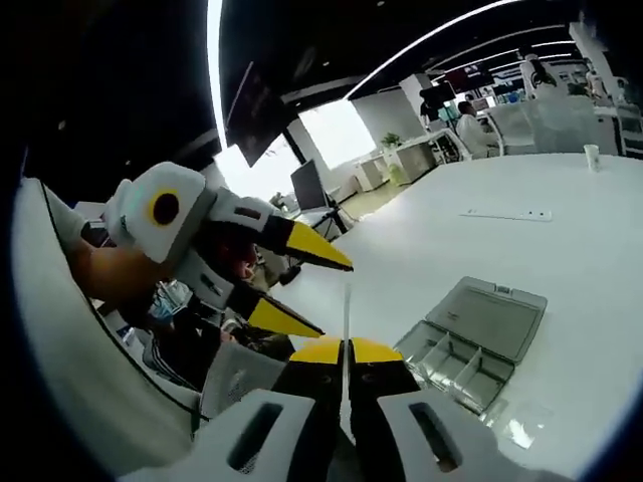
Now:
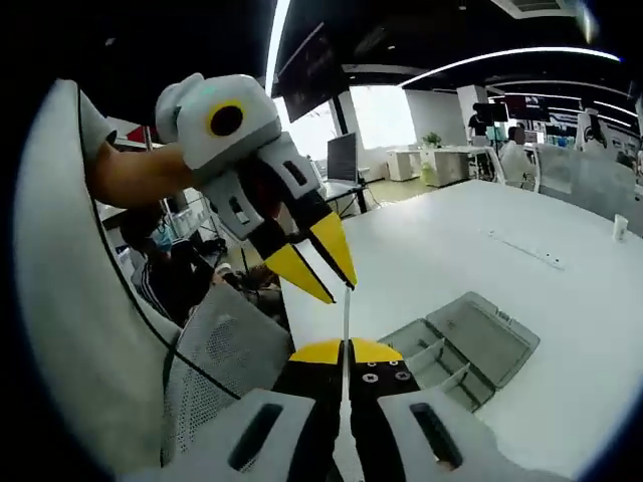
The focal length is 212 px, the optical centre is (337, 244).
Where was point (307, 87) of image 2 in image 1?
[256, 129]
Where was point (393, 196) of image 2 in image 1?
[369, 207]
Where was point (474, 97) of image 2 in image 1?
[418, 86]
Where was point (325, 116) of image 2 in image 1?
[281, 151]
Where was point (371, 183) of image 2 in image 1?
[344, 201]
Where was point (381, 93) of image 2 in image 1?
[329, 111]
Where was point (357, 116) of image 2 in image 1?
[313, 140]
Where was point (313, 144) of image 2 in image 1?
[280, 179]
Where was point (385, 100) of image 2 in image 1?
[335, 116]
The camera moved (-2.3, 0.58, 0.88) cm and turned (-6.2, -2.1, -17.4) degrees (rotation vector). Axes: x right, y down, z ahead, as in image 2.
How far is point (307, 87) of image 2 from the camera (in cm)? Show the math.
Match in image 1: (256, 129)
Lens distortion: too large to triangulate
Depth ~ 75.9 cm
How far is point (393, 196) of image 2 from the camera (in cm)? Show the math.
Match in image 1: (369, 207)
Lens distortion: small
Without the rotation = (369, 207) rotated by (6.2, 2.1, 17.4) degrees = (391, 196)
Parallax in x = 391 - 393 = -2 px, too small to triangulate
Depth ~ 355.7 cm
